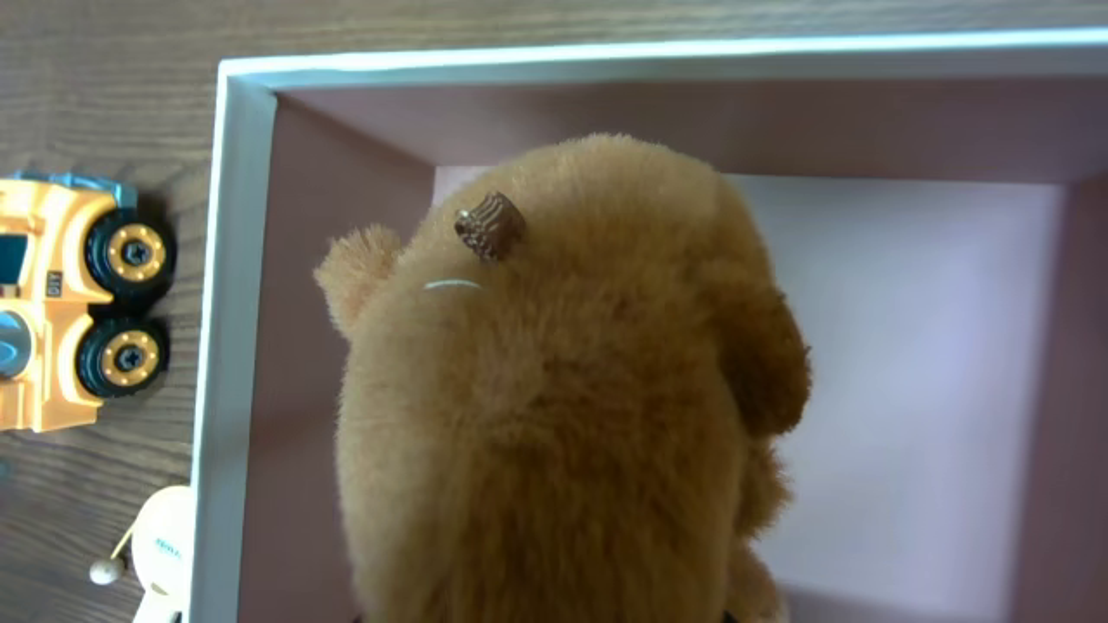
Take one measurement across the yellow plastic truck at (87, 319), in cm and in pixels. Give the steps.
Physical size: about 9.6 cm
Opposite edges: (87, 177), (87, 423)
Size in the image = 423 - 177 = 246 px
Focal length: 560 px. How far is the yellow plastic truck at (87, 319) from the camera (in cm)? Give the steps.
Distance = focal length * physical size / size in the image = 560 * 9.6 / 246 = 21.9 cm
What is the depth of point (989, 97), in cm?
10.3
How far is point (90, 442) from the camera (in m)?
0.26
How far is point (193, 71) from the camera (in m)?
0.23
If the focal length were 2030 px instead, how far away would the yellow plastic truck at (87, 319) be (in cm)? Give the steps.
Distance = focal length * physical size / size in the image = 2030 * 9.6 / 246 = 79.2 cm
